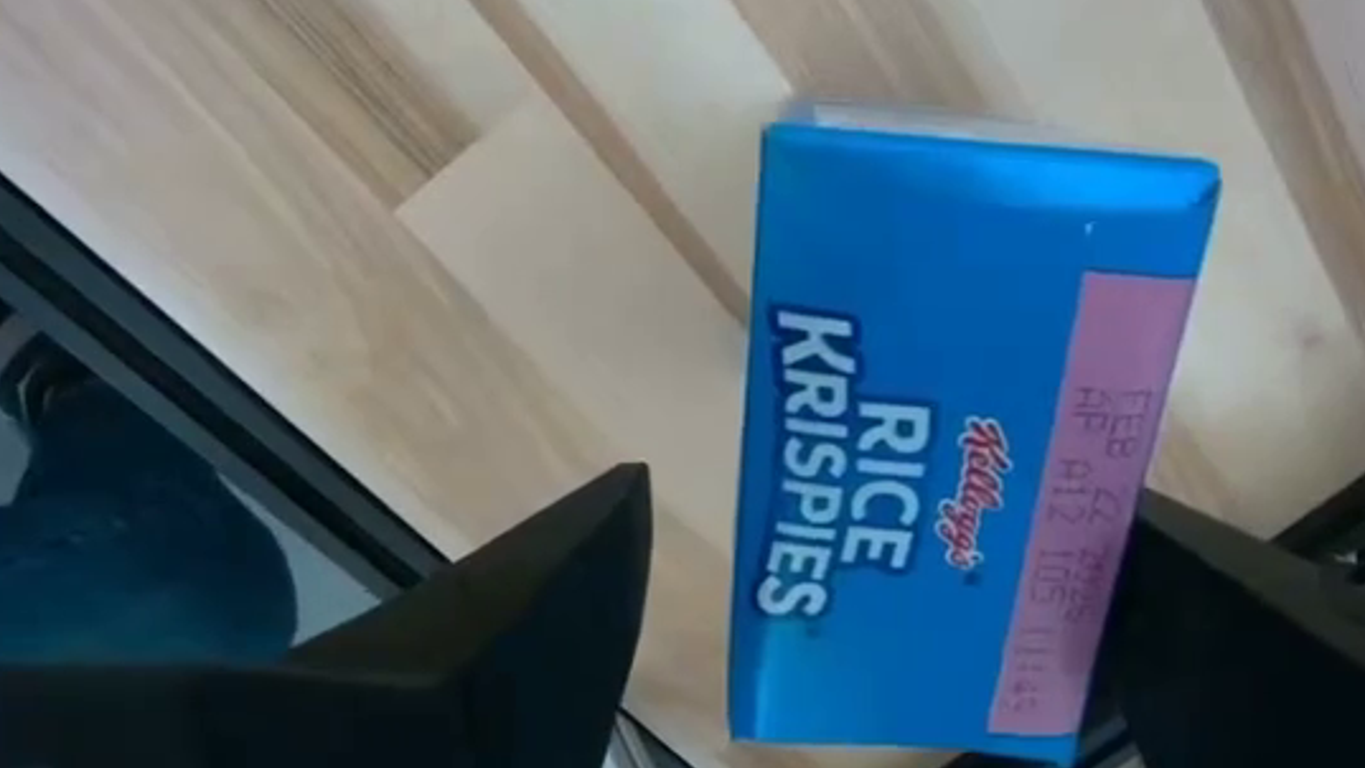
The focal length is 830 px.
Input: How wide is the blue box, so I know how far to open the claw in meters?
Output: About 0.038 m
Input: How far is the blue box from where the picture was taken in meters?
Output: About 0.070 m
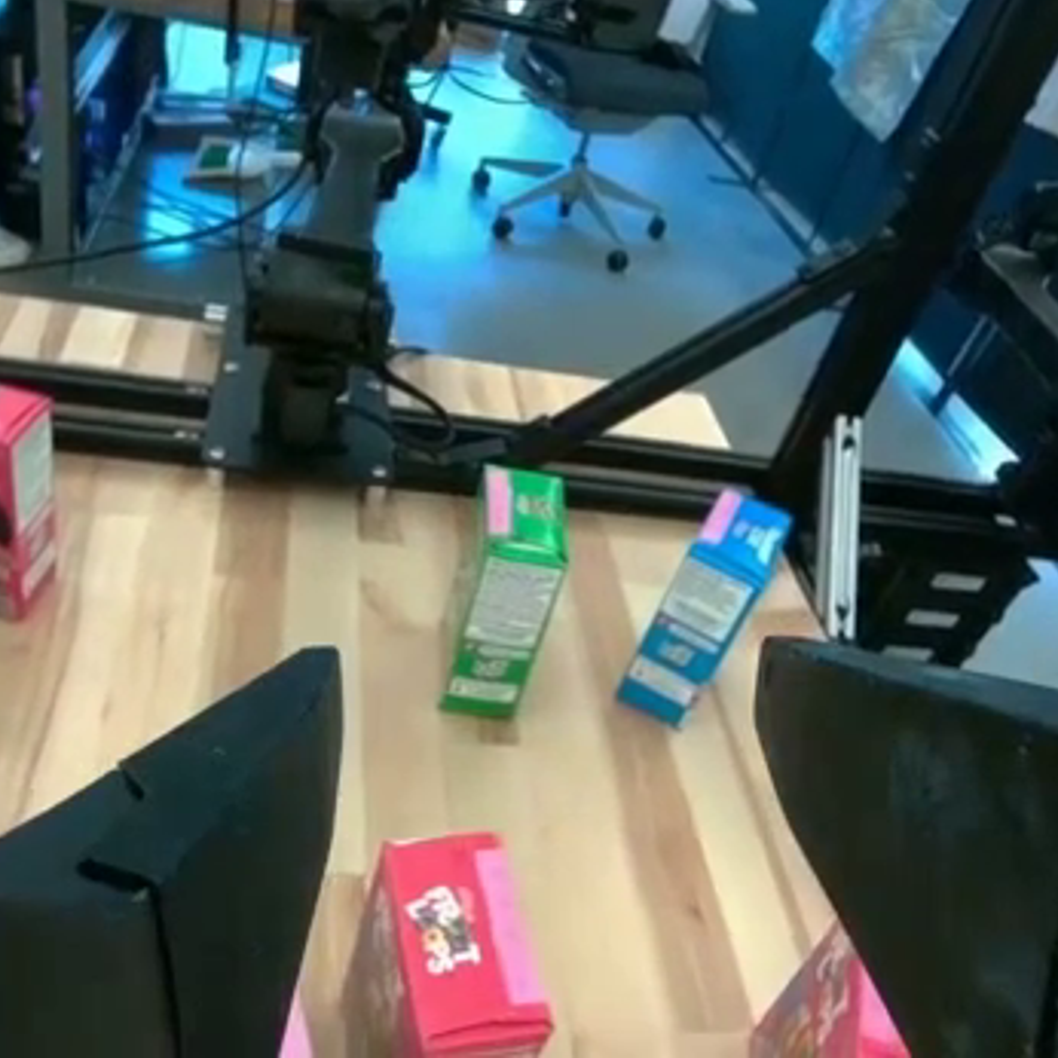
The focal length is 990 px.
Input: How wide is the green cereal box at column 512, row 579, so I know how far to open the claw in meters?
Output: About 0.050 m
Input: How far is the red cereal box at column 817, row 1010 from where the picture was taken in meters?
Output: About 0.379 m
